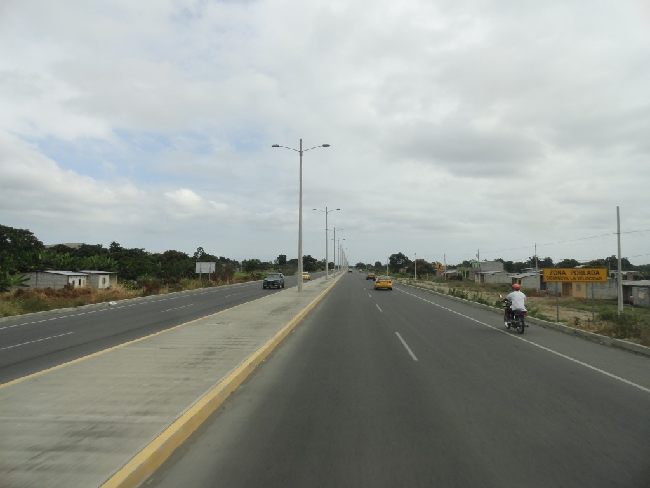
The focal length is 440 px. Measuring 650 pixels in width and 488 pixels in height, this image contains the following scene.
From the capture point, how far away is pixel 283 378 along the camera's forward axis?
7.81 m

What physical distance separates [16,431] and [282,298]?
21338mm

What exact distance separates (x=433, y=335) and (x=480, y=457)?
8815mm

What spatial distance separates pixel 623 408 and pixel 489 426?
229cm

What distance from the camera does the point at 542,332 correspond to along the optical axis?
14.4 m

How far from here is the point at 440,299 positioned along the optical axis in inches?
1211

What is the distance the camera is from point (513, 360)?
9.48m

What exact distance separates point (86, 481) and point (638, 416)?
256 inches

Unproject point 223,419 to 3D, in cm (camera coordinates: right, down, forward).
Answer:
(-129, 224, 563)

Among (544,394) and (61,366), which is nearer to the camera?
(544,394)

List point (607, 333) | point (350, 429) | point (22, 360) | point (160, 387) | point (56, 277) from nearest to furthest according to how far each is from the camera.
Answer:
point (350, 429) < point (160, 387) < point (22, 360) < point (607, 333) < point (56, 277)

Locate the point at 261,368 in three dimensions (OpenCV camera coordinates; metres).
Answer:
(-1.24, 2.42, 8.62)

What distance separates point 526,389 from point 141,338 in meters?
8.84

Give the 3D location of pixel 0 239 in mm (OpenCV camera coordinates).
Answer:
(-48514, -618, 66125)

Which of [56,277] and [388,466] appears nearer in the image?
[388,466]

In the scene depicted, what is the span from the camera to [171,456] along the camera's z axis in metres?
4.50

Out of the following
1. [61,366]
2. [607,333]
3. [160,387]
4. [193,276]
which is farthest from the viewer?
[193,276]

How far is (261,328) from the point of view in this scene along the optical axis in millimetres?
13133

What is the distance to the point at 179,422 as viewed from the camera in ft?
16.6

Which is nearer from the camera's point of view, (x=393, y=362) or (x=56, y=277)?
(x=393, y=362)

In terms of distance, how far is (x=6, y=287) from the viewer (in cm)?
2944

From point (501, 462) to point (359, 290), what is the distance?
35.6 m

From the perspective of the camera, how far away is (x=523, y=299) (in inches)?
550
